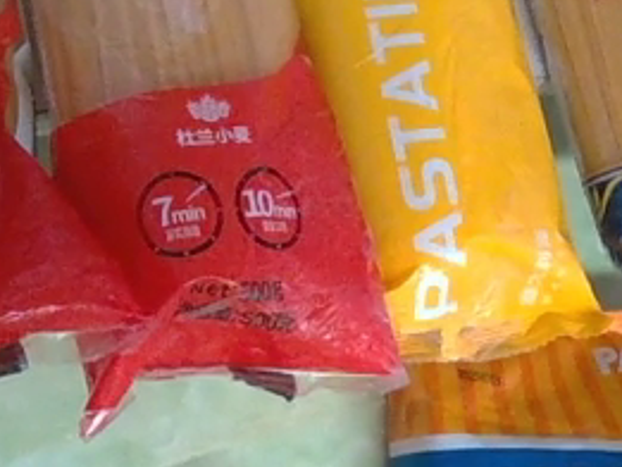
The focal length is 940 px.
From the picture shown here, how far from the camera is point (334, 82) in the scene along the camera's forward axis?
0.271 meters

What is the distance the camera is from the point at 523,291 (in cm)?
27.2

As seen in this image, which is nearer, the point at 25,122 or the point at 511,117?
the point at 25,122

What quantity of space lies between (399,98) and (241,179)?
6.3cm

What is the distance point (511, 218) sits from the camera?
26.7 centimetres

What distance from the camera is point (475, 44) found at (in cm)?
28.2

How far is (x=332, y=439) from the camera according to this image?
0.328 metres

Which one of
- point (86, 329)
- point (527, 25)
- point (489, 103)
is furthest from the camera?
point (527, 25)

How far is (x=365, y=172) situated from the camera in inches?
10.29

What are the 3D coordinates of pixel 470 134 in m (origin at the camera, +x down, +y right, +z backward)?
(-0.028, 0.046, -0.269)

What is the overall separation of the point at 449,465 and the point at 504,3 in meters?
0.149

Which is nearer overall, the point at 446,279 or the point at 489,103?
the point at 446,279

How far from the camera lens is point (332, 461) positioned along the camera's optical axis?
0.325m

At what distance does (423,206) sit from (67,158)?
3.74 inches

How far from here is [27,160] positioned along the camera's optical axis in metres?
0.229

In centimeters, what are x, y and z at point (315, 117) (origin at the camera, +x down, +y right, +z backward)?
(-3.2, 0.1, -25.8)

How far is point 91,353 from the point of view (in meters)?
0.211

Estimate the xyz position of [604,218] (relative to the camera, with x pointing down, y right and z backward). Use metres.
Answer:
(-0.005, 0.096, -0.307)

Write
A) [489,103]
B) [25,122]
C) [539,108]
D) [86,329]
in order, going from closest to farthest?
[86,329] < [25,122] < [489,103] < [539,108]

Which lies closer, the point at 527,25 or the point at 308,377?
the point at 308,377

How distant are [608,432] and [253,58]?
0.174 metres

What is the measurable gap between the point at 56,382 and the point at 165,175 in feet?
0.361

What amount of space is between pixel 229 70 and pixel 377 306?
72 millimetres
